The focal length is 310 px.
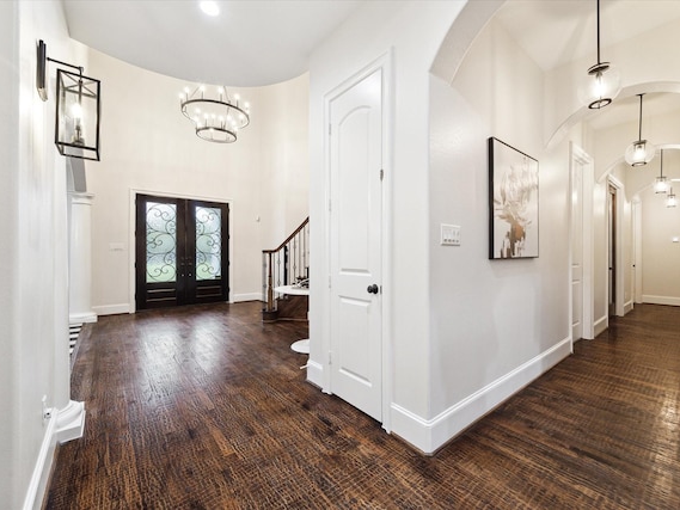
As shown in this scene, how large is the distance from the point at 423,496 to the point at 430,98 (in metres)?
2.18

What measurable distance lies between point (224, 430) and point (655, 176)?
8.14 meters

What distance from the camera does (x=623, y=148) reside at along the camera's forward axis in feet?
13.9

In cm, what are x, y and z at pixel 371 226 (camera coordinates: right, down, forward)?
(23, -21, 226)

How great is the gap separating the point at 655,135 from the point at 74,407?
6902 millimetres

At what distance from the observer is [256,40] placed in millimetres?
2747

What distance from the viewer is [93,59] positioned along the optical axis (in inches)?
246

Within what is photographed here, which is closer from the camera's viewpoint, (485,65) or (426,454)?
(426,454)

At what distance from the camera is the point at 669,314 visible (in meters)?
5.90

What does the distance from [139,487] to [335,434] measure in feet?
3.54

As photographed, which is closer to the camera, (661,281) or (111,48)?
(111,48)

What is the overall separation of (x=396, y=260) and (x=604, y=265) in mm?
4620

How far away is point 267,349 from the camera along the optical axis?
396 cm

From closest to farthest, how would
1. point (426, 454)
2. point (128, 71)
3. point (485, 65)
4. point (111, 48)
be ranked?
1. point (426, 454)
2. point (485, 65)
3. point (111, 48)
4. point (128, 71)

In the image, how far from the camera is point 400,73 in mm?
2038

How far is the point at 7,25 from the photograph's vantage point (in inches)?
46.2

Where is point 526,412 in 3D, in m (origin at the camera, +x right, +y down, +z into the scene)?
(1.43, 1.20, 2.31)

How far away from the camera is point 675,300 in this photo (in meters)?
6.94

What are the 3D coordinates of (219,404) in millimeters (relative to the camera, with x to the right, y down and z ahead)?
(-951, 1188, 2548)

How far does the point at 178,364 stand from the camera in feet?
11.4

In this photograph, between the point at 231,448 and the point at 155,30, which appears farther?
the point at 155,30

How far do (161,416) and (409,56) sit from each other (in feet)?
9.99

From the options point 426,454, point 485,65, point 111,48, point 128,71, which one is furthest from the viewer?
point 128,71
